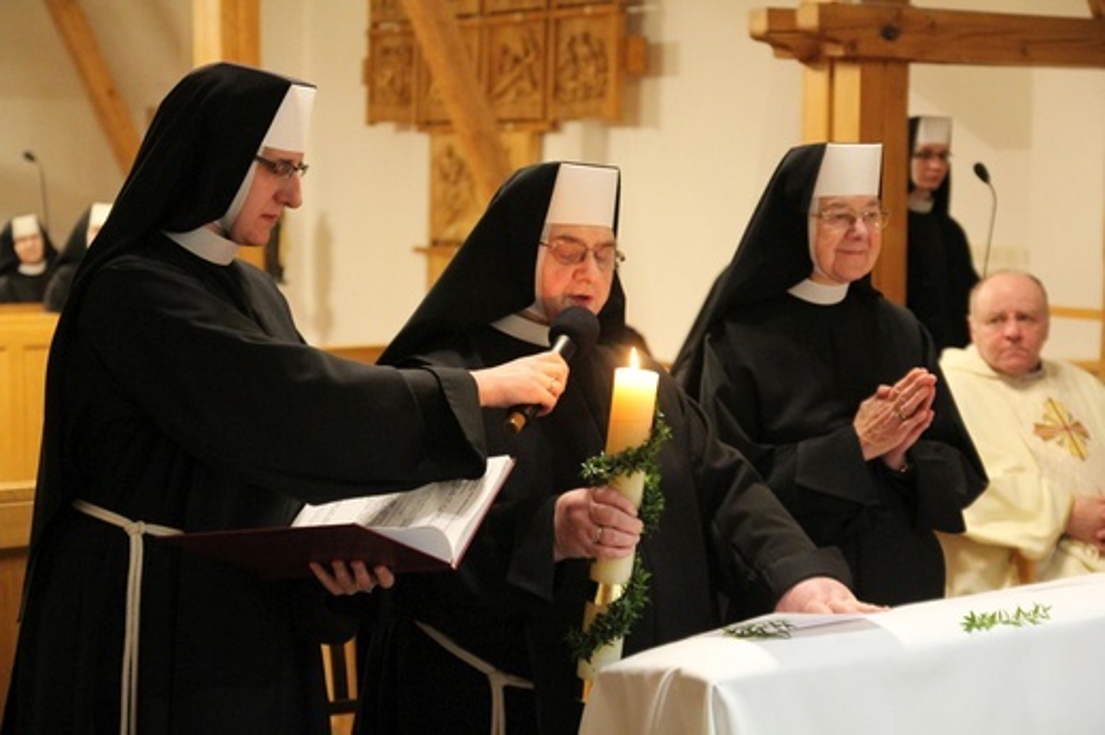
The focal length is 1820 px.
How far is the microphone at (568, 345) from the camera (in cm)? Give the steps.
Opposite edges: (595, 314), (506, 421)
True size across the line of sight: about 25.2 cm
Size in pixels = sqrt((595 - 506)^2 + (421 - 314)^2) = 139 px
Distance from the camera = focal length * true size / size in pixels = 1820 * 25.2 / 139 = 330.0 cm
